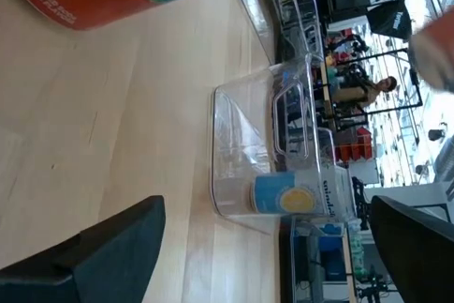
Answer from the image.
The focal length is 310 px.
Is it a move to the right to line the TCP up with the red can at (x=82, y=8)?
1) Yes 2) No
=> 2
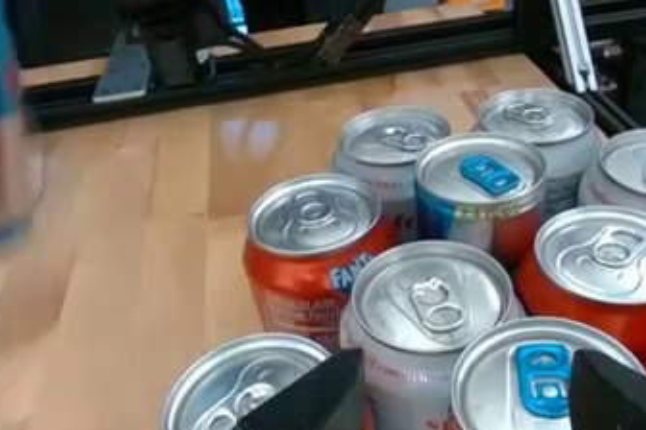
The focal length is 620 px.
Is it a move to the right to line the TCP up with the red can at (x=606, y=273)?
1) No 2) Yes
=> 2
